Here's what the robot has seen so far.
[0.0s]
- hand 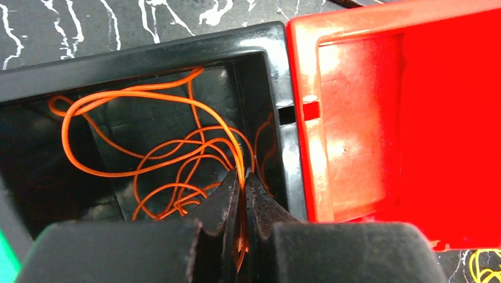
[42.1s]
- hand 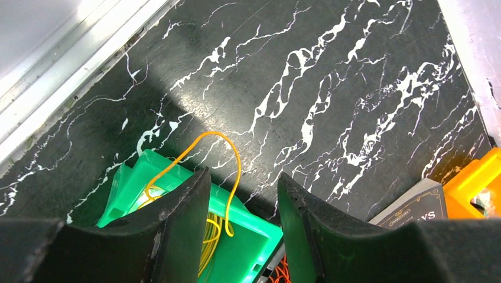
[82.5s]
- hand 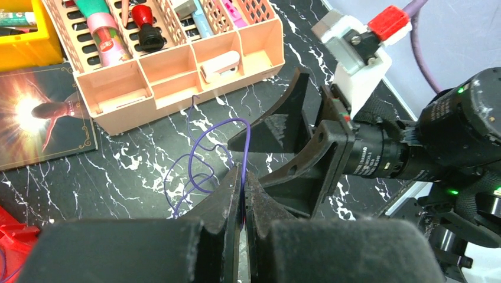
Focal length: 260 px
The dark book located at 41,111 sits 38.2 cm from the camera.
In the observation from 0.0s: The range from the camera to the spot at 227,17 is 16.1 cm.
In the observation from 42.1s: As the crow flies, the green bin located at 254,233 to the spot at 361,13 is 25.0 cm.
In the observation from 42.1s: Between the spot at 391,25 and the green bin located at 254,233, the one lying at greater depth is the spot at 391,25.
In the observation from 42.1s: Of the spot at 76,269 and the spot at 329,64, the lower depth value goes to the spot at 76,269.
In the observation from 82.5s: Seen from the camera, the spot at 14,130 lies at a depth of 36.9 cm.
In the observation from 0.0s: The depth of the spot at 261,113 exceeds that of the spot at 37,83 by 3.7 cm.
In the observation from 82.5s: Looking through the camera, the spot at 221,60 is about 41.5 cm away.
